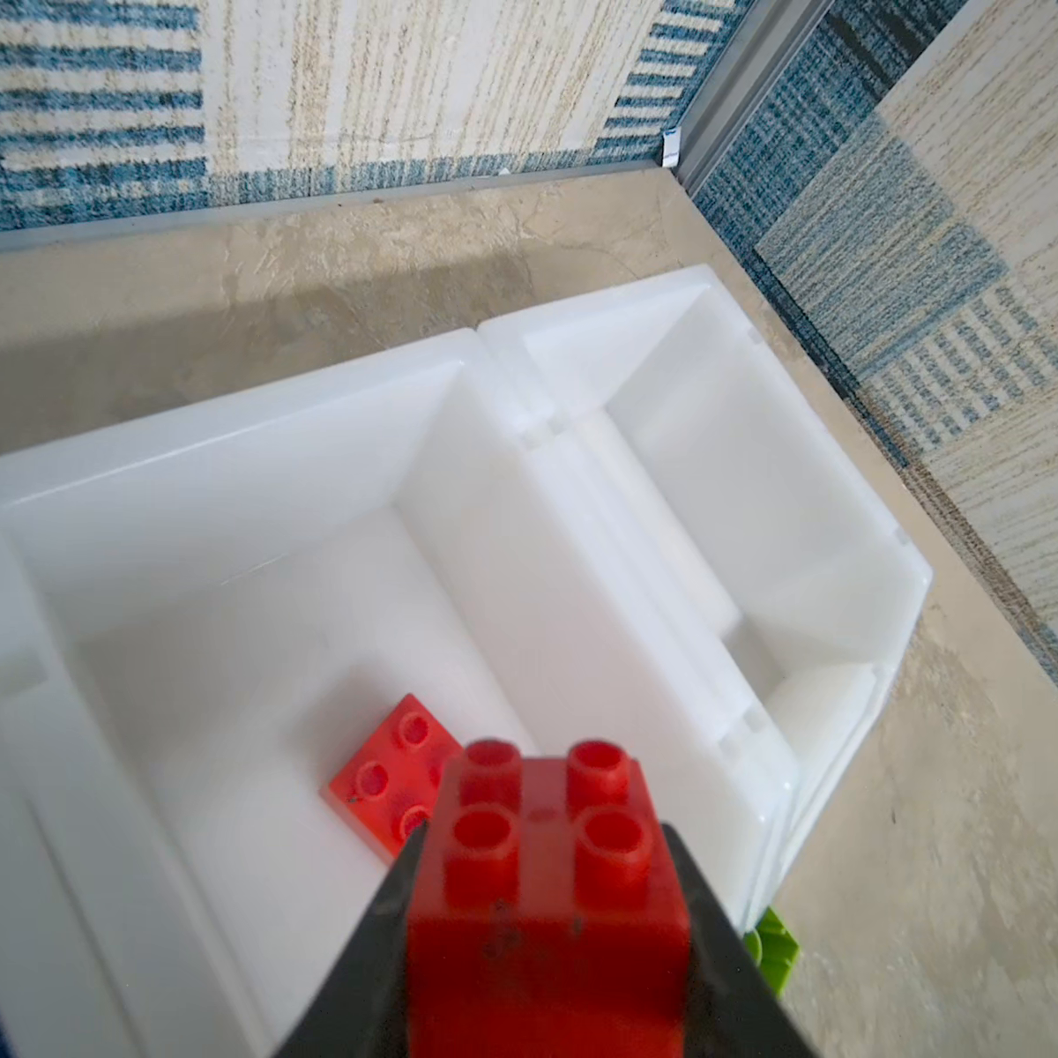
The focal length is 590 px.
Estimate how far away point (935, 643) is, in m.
0.335
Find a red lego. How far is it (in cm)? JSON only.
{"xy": [552, 917], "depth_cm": 6.6}
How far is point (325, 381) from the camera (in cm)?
13.7
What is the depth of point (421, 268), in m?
0.280
